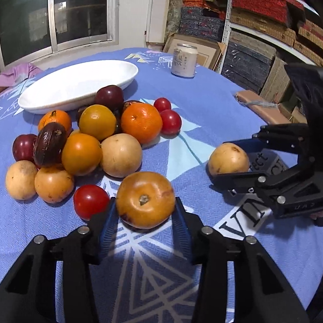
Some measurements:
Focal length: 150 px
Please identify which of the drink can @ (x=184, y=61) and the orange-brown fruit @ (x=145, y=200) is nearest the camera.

the orange-brown fruit

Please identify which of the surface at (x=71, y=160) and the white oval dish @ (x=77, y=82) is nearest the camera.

the surface at (x=71, y=160)

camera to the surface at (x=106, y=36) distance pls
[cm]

103.4 cm

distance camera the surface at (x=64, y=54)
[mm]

868 mm

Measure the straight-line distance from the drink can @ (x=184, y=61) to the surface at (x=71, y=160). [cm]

35.4 cm

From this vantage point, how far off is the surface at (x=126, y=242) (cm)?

10.8 cm

